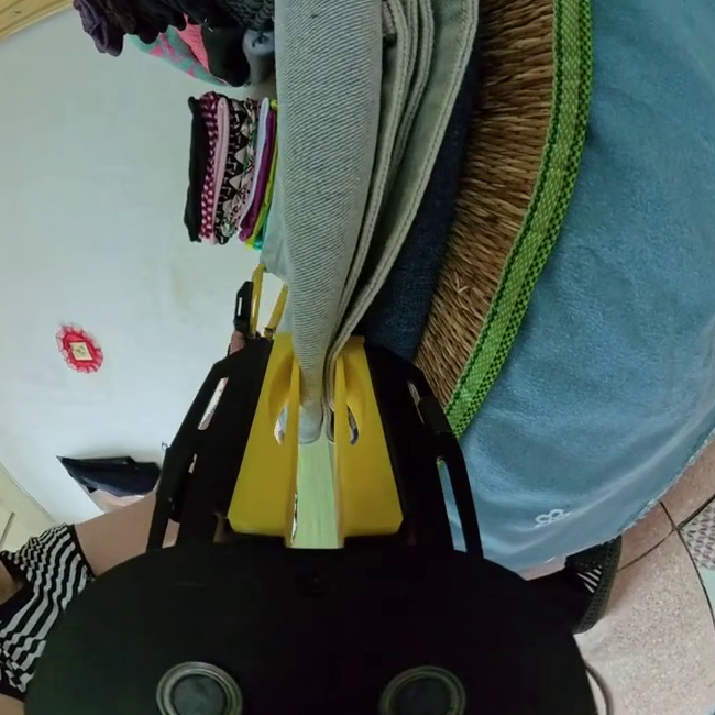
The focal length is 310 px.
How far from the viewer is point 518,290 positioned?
0.170 m

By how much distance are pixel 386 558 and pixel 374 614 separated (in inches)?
0.43

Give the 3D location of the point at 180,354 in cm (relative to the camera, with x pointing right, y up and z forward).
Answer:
(-108.8, 1.1, 171.4)

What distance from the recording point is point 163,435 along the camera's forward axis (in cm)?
218.5

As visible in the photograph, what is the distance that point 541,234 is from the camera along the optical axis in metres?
0.148

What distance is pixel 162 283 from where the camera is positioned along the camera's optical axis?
138.5cm

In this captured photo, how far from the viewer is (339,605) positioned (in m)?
0.044

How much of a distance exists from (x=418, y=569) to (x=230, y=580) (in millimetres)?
34

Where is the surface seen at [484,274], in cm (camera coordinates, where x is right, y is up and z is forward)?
(8.7, 5.5, 19.7)

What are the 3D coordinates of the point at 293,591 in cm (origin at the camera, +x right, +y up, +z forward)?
(-1.0, -4.1, 4.4)

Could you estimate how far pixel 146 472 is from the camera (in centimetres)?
238.2

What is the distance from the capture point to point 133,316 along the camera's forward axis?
1451 mm

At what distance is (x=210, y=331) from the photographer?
1.661m

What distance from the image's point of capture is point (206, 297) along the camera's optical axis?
1.510 metres
